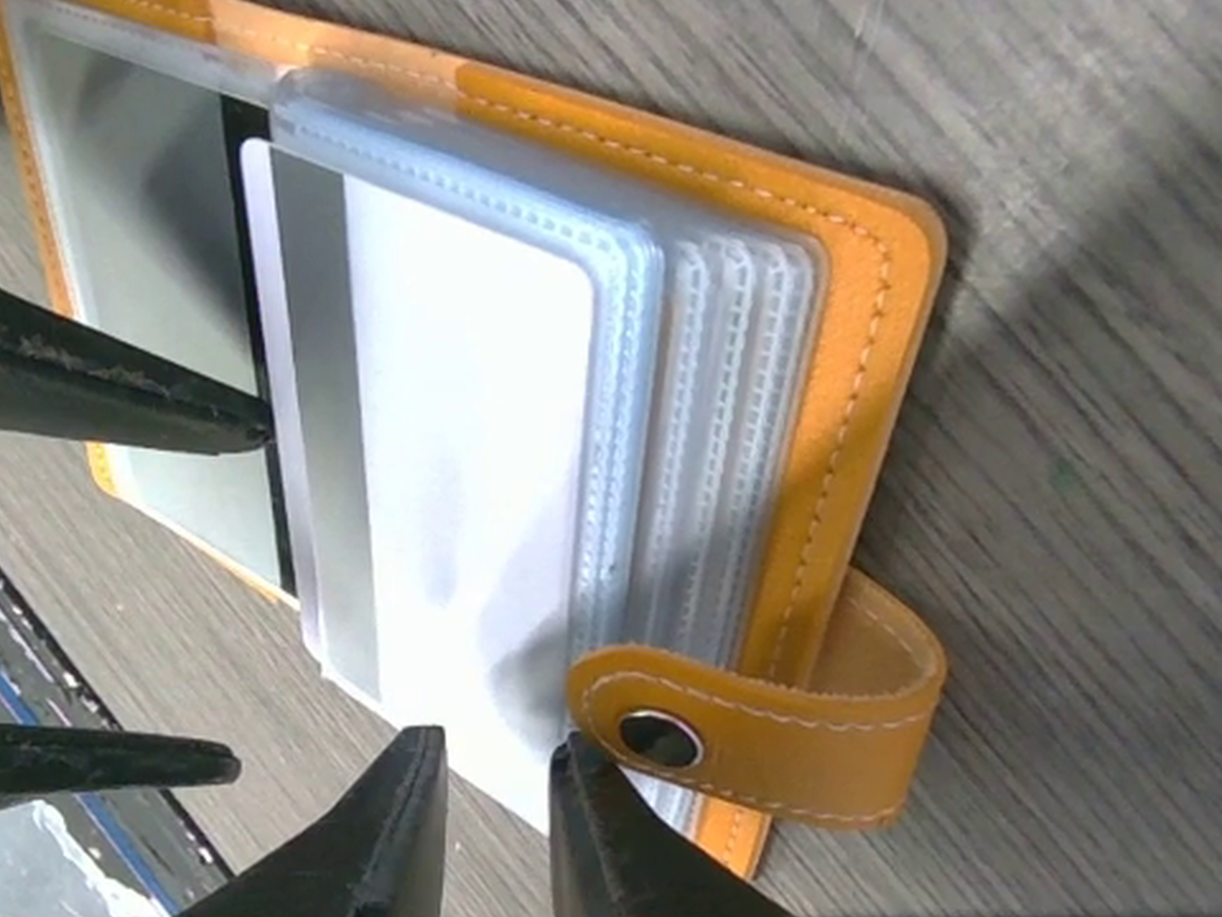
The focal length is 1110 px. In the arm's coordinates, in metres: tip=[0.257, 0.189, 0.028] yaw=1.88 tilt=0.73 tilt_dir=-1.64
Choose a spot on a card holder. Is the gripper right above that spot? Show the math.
Card holder: pixel (785, 727)
Spot straight below the gripper: (509, 739)
Offset right in the picture ~ 0.040 m
Offset up in the picture ~ 0.026 m
Picture right, in the arm's axes = (cos(yaw), sin(yaw)) = (cos(1.88), sin(1.88)) = (-0.304, 0.953)
Picture up, in the arm's axes = (-sin(yaw), cos(yaw)) = (-0.953, -0.304)
Move = offset right * picture right + offset up * picture up = 0.040 * (-0.304, 0.953) + 0.026 * (-0.953, -0.304) = (-0.037, 0.030) m
New position = tip + move = (0.257, 0.189) + (-0.037, 0.030) = (0.220, 0.219) m
Distance to move = sqrt((-0.037)**2 + 0.030**2) = 0.048 m
Lined up (within 0.02 m)? 0.048 >= 0.02, so no
